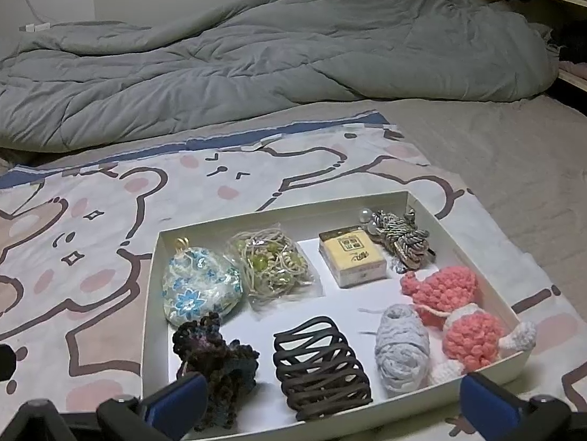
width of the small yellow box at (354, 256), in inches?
Around 2.4 inches
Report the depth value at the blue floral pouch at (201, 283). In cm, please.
Around 38.5 centimetres
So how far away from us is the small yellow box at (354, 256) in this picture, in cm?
Around 42.0 centimetres
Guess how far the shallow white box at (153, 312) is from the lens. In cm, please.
Around 35.0 centimetres
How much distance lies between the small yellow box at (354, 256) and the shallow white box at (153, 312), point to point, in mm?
Around 215 millimetres
